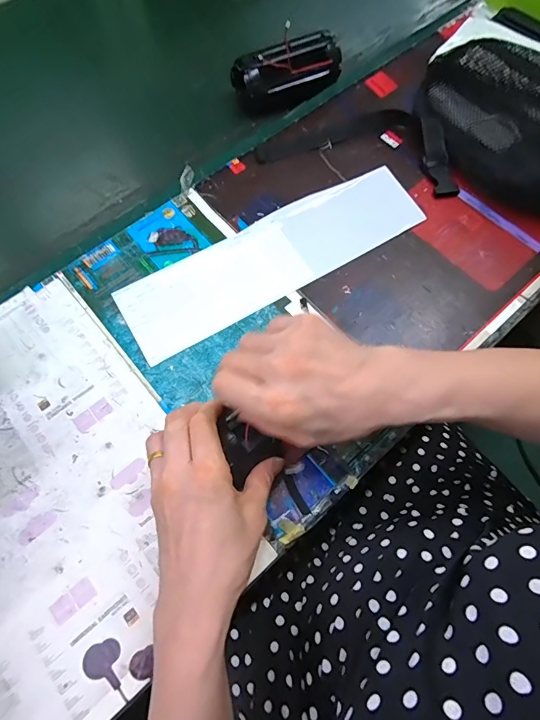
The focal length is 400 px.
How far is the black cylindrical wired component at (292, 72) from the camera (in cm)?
53.9
